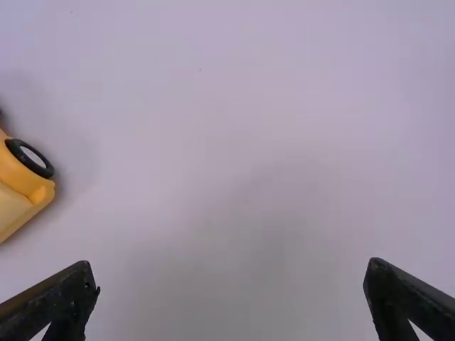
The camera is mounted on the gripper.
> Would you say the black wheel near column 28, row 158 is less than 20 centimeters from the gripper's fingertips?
Yes.
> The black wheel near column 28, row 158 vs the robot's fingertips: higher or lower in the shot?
Higher.
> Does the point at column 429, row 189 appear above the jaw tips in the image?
Yes.
